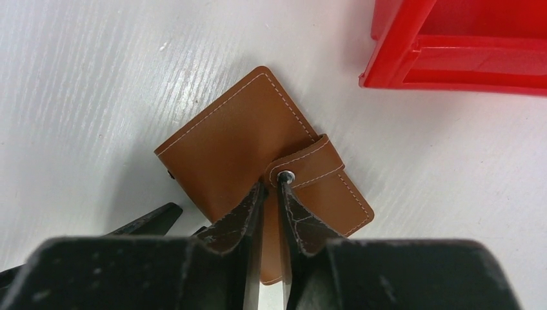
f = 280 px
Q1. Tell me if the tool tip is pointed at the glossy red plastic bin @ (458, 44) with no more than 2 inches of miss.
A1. no

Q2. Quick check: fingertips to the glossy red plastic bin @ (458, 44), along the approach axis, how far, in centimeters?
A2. 1.5 centimeters ahead.

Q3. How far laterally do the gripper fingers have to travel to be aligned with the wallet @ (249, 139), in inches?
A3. Probably 0.4 inches to the left.

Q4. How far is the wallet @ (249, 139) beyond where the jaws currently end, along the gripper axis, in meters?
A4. I'd say 0.022 meters.

